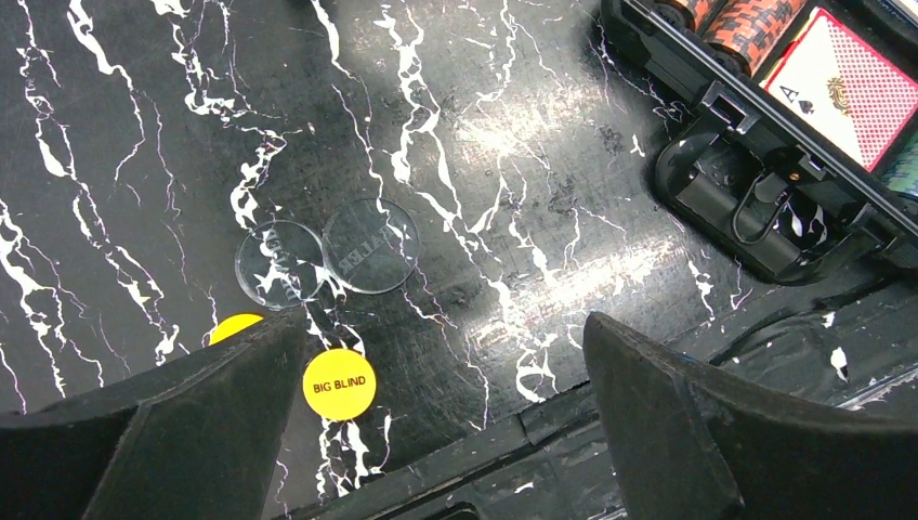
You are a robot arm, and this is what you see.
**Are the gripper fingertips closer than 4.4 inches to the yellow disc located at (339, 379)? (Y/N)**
N

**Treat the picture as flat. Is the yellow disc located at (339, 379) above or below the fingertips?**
below

